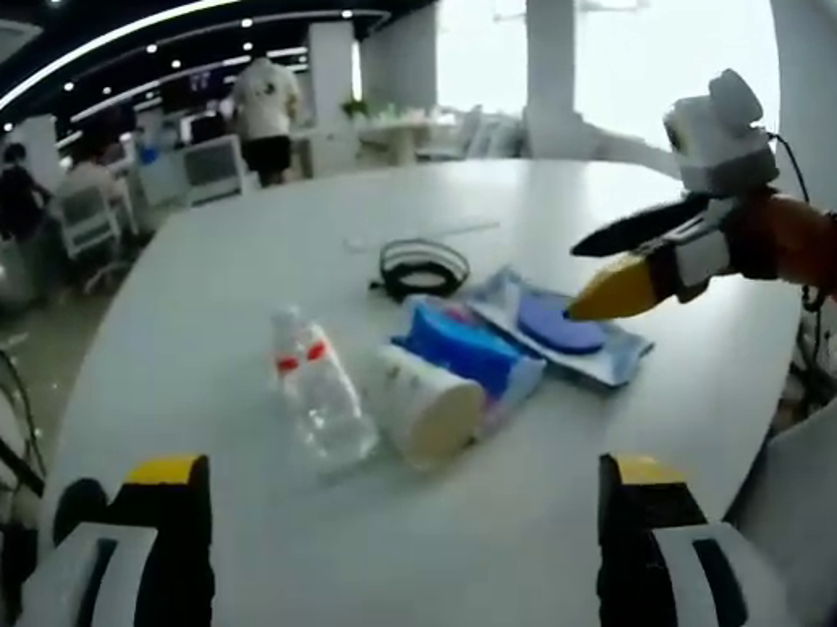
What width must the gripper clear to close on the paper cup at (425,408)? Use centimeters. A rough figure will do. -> 6 cm
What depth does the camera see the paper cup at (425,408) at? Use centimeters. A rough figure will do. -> 20 cm
